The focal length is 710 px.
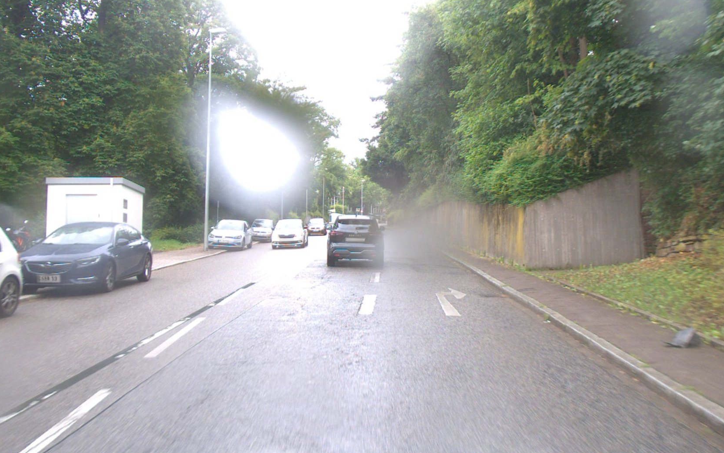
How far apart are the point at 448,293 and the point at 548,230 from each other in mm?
5818

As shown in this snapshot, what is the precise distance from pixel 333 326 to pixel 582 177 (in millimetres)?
12089

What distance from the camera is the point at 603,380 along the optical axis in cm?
680

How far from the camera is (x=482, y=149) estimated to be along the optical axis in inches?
907

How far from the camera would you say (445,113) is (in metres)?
37.5

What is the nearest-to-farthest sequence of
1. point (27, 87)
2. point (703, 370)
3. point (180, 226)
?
point (703, 370), point (27, 87), point (180, 226)

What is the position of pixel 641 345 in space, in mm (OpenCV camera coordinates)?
(3229, 1307, 8056)

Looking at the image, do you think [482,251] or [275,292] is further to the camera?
[482,251]

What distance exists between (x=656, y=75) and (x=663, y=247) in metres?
6.11

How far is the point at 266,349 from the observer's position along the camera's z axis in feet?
27.2

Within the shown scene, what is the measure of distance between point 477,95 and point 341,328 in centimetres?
2201

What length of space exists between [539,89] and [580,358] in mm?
14632

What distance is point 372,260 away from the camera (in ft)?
71.9

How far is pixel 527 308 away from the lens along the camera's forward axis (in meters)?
12.4

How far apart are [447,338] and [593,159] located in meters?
12.1

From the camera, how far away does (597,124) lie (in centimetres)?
1687

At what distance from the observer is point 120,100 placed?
37.2m

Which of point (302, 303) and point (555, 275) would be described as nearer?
point (302, 303)

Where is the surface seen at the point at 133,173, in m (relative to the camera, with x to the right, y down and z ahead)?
(-11.69, -2.60, 36.58)

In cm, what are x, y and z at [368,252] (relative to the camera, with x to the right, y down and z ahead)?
(20, 77, 2164)

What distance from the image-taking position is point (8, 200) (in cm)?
3398

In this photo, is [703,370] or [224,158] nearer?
[703,370]

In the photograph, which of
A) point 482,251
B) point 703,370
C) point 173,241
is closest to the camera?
point 703,370
